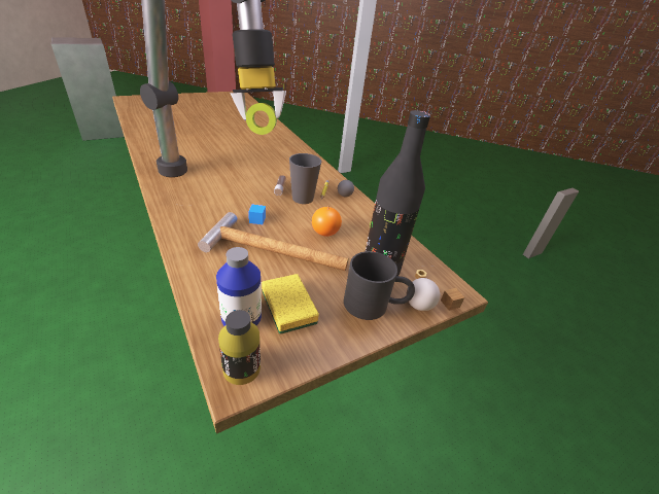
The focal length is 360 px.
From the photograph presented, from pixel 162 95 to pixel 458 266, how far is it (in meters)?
1.575

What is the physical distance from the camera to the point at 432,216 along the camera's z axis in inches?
88.79

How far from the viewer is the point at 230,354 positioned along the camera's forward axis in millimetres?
448

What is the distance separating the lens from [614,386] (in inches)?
54.94

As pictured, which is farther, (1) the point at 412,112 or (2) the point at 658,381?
(2) the point at 658,381

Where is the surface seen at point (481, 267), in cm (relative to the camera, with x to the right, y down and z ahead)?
(80.1, 10.6, 190.2)

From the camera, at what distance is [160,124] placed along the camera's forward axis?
835mm

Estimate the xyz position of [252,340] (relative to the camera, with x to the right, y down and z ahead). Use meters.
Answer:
(-0.096, 0.117, 0.453)

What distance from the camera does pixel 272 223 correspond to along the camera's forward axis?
0.793 meters

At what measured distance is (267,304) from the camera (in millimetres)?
606

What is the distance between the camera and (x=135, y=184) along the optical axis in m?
2.192

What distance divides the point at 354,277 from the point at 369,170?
2.223 meters

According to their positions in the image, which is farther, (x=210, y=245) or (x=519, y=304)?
(x=519, y=304)

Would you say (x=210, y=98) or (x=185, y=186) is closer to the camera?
(x=185, y=186)

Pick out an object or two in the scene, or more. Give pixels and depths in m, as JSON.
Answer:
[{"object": "ball", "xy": [424, 294], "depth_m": 0.597}, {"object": "hammer", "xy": [267, 244], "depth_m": 0.702}, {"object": "bottle", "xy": [240, 348], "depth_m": 0.444}]

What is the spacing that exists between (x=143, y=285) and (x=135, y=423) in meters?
0.620

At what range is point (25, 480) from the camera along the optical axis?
38.04 inches

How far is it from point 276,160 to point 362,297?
0.615 m
